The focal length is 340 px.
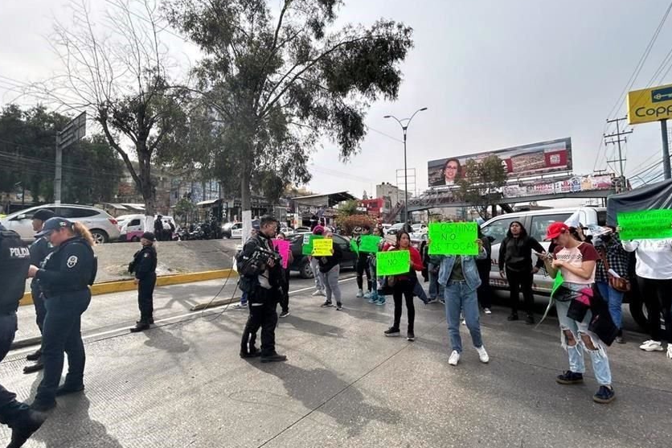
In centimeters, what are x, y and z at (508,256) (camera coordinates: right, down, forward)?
(299, 57, 597)

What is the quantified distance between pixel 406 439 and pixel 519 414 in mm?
1096

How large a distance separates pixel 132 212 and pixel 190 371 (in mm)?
45463

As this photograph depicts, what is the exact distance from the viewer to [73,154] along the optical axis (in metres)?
33.0

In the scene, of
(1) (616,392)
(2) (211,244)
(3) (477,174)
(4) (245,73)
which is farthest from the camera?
(3) (477,174)

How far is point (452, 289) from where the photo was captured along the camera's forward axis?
4188mm

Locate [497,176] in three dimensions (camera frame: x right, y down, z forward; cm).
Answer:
(1647, -484, 3509)

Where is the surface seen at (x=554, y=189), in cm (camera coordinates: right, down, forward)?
(2247, -356, 3537)

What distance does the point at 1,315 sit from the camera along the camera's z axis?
7.86ft

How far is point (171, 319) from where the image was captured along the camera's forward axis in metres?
6.28

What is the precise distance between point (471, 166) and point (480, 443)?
3743 cm

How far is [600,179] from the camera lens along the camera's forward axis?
32792 mm

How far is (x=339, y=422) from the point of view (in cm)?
288

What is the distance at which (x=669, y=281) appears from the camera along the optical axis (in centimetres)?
429

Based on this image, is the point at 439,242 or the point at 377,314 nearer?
the point at 439,242

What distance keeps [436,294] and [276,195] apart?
9.48 meters

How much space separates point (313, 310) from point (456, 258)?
3.57 metres

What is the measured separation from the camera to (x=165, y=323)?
6.02m

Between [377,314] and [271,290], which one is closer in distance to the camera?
[271,290]

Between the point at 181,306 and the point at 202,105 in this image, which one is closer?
the point at 181,306

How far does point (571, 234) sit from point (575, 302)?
682 millimetres

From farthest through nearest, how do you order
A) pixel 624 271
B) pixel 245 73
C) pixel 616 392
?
1. pixel 245 73
2. pixel 624 271
3. pixel 616 392

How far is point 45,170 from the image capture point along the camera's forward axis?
3082 cm
